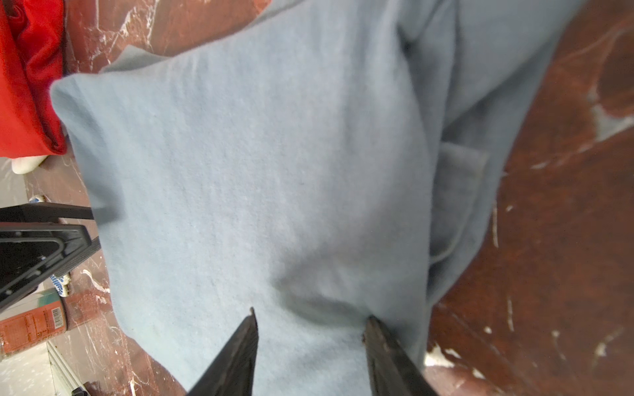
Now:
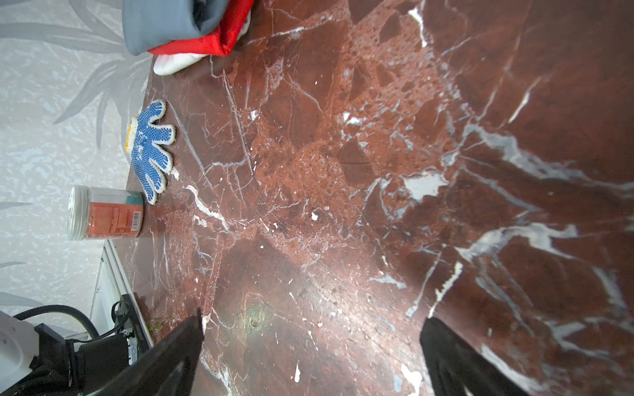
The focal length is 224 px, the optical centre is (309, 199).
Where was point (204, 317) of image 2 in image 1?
[130, 382]
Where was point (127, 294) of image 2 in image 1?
[78, 387]
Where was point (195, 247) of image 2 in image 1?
[106, 323]
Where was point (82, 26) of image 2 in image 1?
out of view
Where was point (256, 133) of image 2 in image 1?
hidden
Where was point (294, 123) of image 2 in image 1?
hidden
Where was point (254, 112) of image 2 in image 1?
hidden
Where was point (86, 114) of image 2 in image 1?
out of view
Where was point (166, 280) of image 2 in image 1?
[98, 361]
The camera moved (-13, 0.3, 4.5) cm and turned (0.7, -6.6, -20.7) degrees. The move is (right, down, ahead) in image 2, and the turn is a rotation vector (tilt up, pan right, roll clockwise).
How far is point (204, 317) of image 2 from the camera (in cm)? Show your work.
In image 1: (130, 382)
Lens distortion: small, but non-square pixels can throw off triangulation
Depth by eye ≈ 25.5 cm
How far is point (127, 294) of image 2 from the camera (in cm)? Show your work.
In image 1: (78, 387)
Lens distortion: small, but non-square pixels can throw off triangulation
Depth by eye ≈ 41.7 cm
